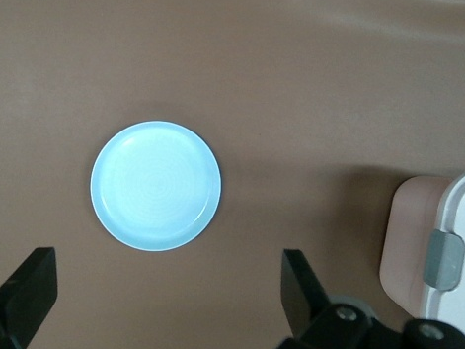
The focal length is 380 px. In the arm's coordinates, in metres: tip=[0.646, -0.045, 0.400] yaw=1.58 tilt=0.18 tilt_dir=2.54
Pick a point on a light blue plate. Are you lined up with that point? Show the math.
Light blue plate: pixel (155, 178)
Spot straight below the gripper: (159, 184)
Gap right in the image ≈ -0.006 m
Gap up in the image ≈ 0.008 m
Image right, in the arm's axes = (cos(yaw), sin(yaw)) = (cos(1.58), sin(1.58)) = (-0.009, 1.000)
Image up, in the arm's axes = (-sin(yaw), cos(yaw)) = (-1.000, -0.009)
Move = gap right · image right + gap up · image up = -0.006 · (-0.009, 1.000) + 0.008 · (-1.000, -0.009) = (-0.008, -0.006) m
New position = tip + move = (0.646, -0.045) + (-0.008, -0.006) = (0.638, -0.051) m
Length of the move = √((-0.008)² + (-0.006)²) = 0.010 m
Lined up (within 0.02 m)? 0.010 < 0.02, so yes
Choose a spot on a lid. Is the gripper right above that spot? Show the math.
Lid: pixel (464, 269)
Spot straight below the gripper: (159, 184)
Gap right in the image ≈ 0.350 m
Gap up in the image ≈ -0.095 m
Image right, in the arm's axes = (cos(yaw), sin(yaw)) = (cos(1.58), sin(1.58)) = (-0.009, 1.000)
Image up, in the arm's axes = (-sin(yaw), cos(yaw)) = (-1.000, -0.009)
Move = gap right · image right + gap up · image up = 0.350 · (-0.009, 1.000) + (-0.095) · (-1.000, -0.009) = (0.092, 0.351) m
New position = tip + move = (0.646, -0.045) + (0.092, 0.351) = (0.738, 0.306) m
Length of the move = √(0.092² + 0.351²) = 0.363 m
Lined up (within 0.02 m)? 0.363 ≥ 0.02, so no
